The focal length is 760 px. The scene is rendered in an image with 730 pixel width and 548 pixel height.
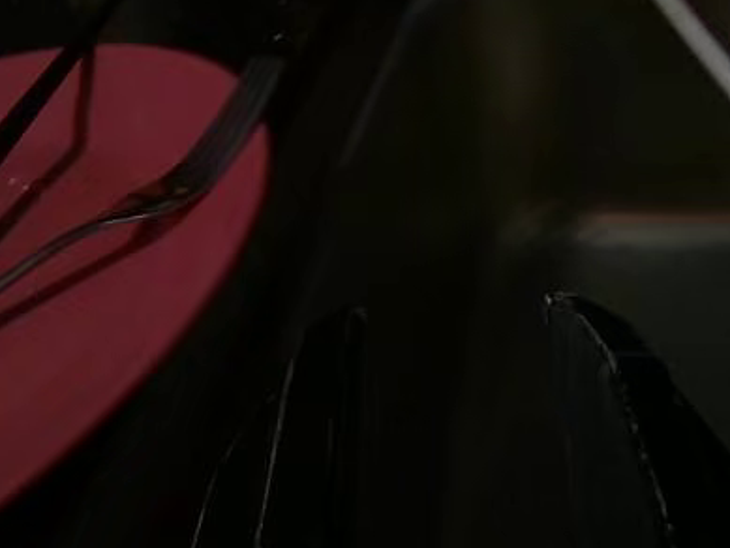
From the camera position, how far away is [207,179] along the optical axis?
194mm

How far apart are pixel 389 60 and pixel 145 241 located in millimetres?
173

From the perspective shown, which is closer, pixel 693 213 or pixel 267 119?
pixel 267 119

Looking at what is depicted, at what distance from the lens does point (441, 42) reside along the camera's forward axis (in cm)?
36.1

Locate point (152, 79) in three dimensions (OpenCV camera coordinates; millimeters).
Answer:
(-65, -60, 234)

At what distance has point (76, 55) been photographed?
262mm

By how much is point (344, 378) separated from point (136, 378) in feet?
0.21

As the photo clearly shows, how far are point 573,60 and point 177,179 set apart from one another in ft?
0.87

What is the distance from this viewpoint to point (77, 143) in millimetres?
238

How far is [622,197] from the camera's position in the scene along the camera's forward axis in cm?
43.6

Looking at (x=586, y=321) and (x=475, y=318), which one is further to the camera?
(x=475, y=318)

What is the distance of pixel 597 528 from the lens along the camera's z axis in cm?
8.4

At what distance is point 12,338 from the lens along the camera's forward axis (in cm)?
17.6

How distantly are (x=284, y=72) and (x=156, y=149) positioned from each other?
0.05 m

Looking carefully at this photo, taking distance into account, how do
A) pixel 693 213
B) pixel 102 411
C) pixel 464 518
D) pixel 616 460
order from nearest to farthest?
pixel 616 460
pixel 102 411
pixel 464 518
pixel 693 213

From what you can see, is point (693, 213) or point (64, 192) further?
point (693, 213)

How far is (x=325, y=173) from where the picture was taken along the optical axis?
258mm

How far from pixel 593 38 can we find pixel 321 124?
0.19 metres

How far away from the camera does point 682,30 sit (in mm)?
356

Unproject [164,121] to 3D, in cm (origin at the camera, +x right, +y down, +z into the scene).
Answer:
(-5.9, -4.5, 22.2)

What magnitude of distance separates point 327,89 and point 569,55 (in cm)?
17.3

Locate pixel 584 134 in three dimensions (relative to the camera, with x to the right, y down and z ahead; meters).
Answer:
(0.122, -0.078, 0.414)

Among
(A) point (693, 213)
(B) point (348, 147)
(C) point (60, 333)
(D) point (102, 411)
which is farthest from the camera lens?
(A) point (693, 213)
